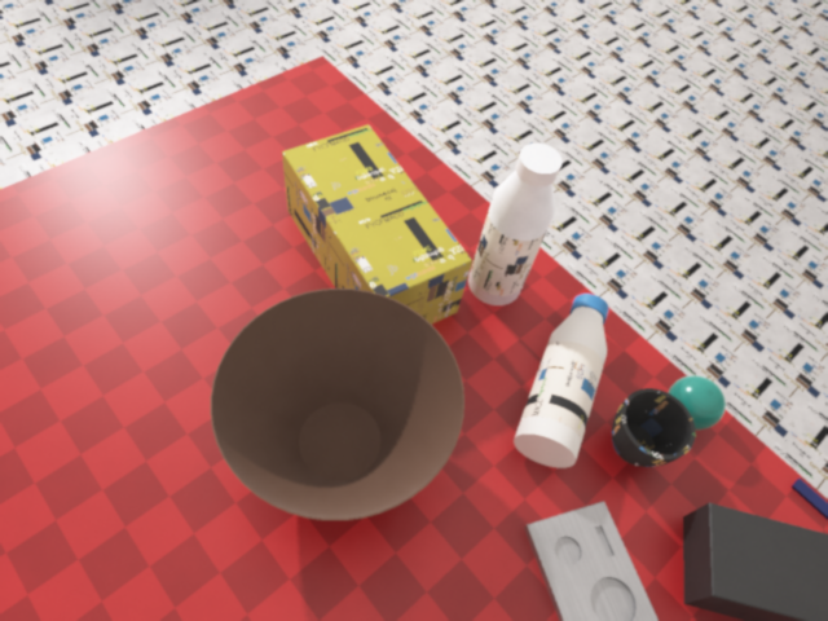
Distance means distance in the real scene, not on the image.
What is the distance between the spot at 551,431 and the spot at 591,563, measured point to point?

9.4 cm.

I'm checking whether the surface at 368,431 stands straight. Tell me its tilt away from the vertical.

90°.

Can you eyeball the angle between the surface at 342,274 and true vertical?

0°.

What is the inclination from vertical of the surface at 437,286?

0°.

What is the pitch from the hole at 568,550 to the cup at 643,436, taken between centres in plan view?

10.8 cm.

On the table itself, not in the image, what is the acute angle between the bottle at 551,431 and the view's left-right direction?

67°.

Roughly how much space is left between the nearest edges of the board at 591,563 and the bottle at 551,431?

3.0 cm.

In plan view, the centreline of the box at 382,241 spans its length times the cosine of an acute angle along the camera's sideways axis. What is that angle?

59°.

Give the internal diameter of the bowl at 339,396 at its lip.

15.8 cm.

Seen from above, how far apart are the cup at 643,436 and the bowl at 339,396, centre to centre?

23.2 cm.

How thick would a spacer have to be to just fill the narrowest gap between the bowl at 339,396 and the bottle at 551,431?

6.8 cm.

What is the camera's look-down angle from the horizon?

57°.

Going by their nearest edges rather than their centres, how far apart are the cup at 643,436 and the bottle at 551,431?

1.9 cm.

